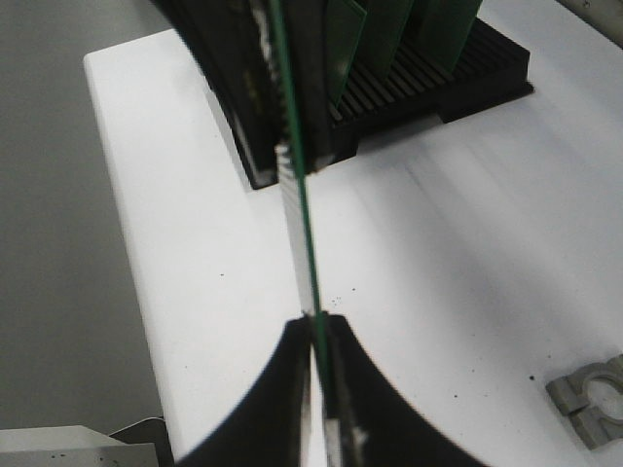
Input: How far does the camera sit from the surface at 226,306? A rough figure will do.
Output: 0.32 meters
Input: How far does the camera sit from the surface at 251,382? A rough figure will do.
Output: 0.29 meters
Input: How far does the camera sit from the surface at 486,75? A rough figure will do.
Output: 0.40 meters
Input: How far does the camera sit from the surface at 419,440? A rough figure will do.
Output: 0.07 meters
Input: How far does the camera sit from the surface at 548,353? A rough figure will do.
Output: 0.28 meters
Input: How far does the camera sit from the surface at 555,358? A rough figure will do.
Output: 0.28 meters
